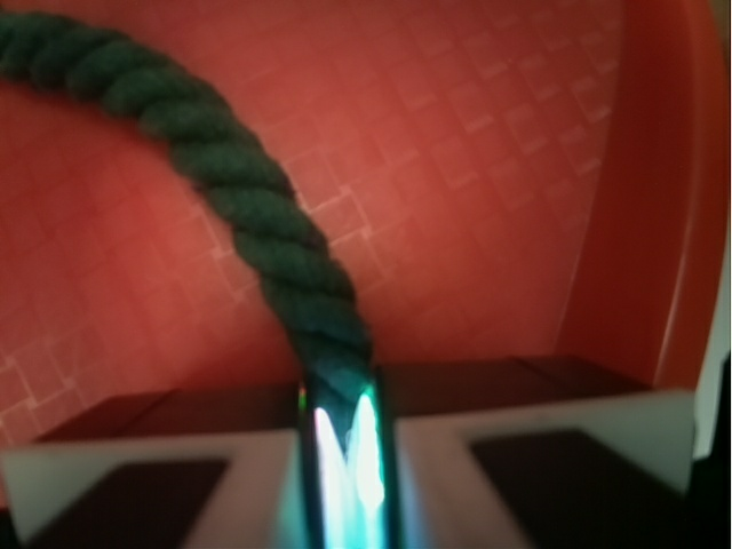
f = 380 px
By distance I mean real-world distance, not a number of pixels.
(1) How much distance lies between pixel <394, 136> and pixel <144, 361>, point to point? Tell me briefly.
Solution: About 76 mm.
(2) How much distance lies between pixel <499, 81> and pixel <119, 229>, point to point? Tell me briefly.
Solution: About 95 mm.
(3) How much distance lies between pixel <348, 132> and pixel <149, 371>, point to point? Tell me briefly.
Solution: About 70 mm.
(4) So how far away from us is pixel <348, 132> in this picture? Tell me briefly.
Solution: 86 mm, roughly.
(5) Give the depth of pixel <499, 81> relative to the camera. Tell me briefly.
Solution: About 88 mm.
